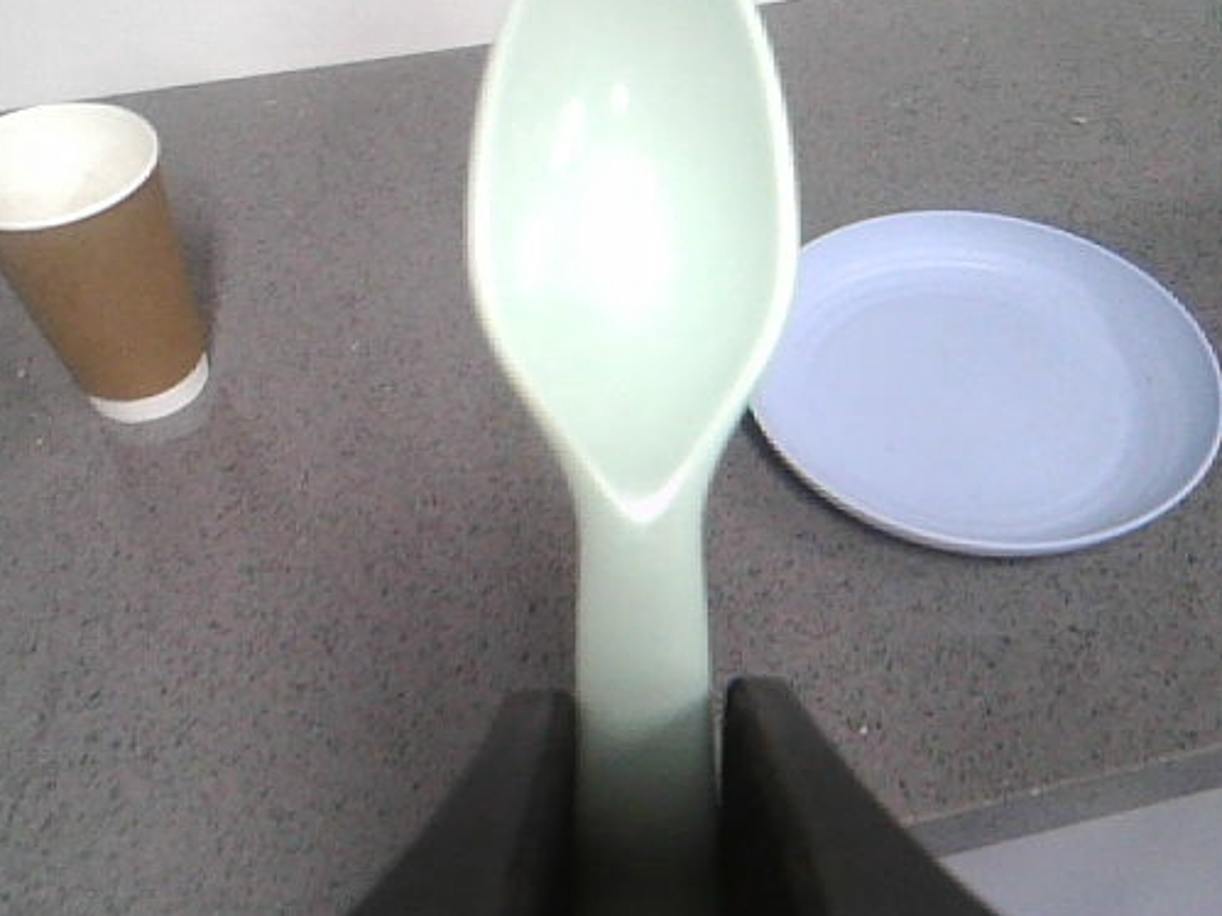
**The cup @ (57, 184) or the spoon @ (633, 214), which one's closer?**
The spoon

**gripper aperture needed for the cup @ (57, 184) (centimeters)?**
Roughly 7.7 centimeters

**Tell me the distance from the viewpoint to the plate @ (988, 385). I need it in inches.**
Roughly 23.3 inches

